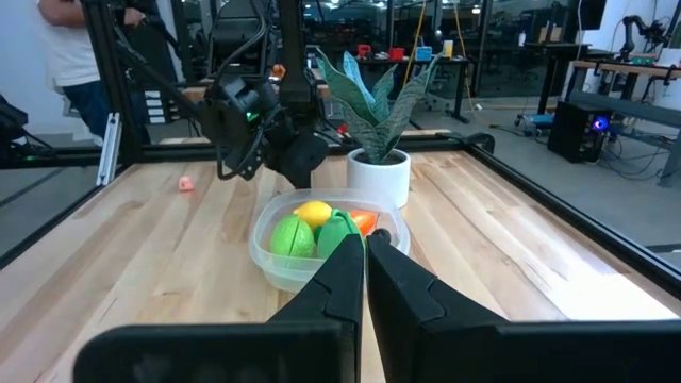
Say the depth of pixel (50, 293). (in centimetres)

36.0 cm.

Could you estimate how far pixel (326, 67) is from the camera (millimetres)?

445 mm.

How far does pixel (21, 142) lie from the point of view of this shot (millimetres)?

708 mm.

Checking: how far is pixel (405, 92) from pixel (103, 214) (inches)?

18.7 in.

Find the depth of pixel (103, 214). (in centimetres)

51.4 cm.

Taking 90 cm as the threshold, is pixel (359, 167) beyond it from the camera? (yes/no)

No.

